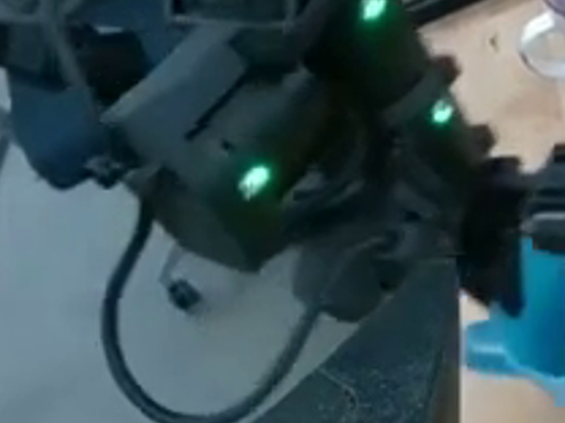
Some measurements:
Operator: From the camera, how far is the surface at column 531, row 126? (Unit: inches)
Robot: 24.7
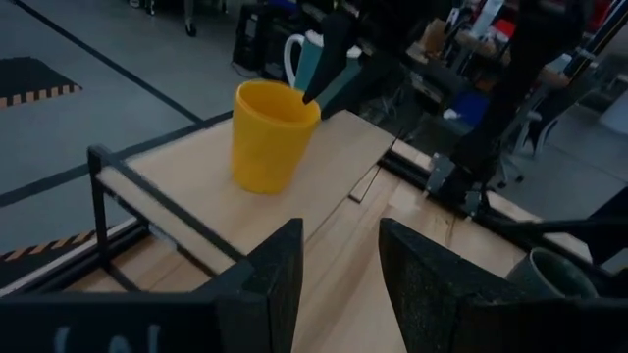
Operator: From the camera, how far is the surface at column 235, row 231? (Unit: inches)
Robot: 12.0
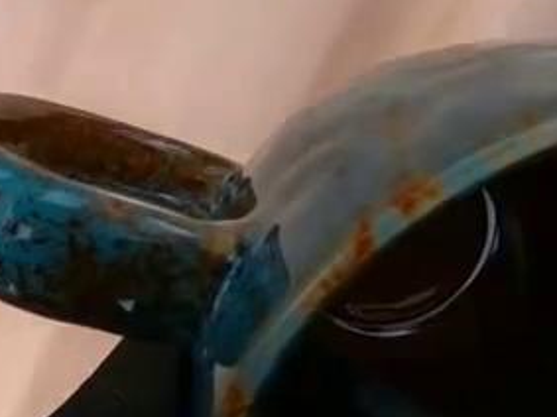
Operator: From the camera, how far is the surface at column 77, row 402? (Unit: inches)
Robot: 2.6
